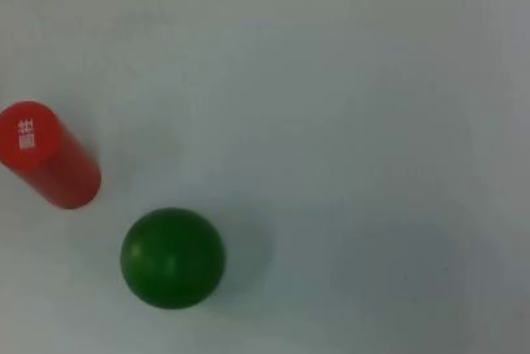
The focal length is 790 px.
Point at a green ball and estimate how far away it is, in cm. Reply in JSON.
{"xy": [173, 257], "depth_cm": 31.9}
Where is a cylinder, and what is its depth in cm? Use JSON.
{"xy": [46, 155], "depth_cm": 31.2}
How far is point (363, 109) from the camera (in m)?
0.365
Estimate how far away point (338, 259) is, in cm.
35.0
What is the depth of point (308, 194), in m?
0.358
